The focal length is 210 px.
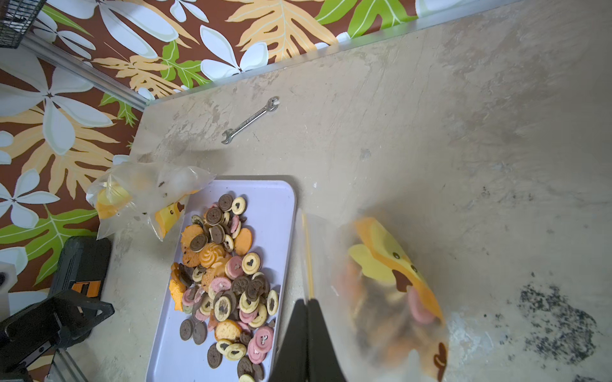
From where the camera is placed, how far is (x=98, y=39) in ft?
1.705

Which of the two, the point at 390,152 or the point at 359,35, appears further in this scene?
the point at 359,35

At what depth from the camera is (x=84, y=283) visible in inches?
21.30

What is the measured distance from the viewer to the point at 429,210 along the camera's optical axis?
252 millimetres

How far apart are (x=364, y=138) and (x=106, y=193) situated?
56.8 cm

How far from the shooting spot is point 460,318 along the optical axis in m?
0.217

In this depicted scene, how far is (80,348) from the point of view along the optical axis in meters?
0.560

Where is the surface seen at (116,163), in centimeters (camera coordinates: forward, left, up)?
(72.0, 63.0, 8.4)

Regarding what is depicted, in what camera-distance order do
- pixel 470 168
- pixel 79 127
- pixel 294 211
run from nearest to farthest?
pixel 470 168
pixel 294 211
pixel 79 127

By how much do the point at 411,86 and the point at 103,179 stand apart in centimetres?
69.0

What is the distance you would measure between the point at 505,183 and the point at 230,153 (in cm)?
43.4

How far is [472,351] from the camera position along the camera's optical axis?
0.207 metres

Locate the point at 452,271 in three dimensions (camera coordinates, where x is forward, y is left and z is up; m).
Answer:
(0.228, -0.158, -0.080)

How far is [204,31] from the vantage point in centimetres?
44.2

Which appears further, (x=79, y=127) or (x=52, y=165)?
(x=79, y=127)

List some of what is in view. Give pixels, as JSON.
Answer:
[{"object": "ziploc bag", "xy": [381, 290]}]

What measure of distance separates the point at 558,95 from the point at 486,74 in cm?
6.8

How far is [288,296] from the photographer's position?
309 mm
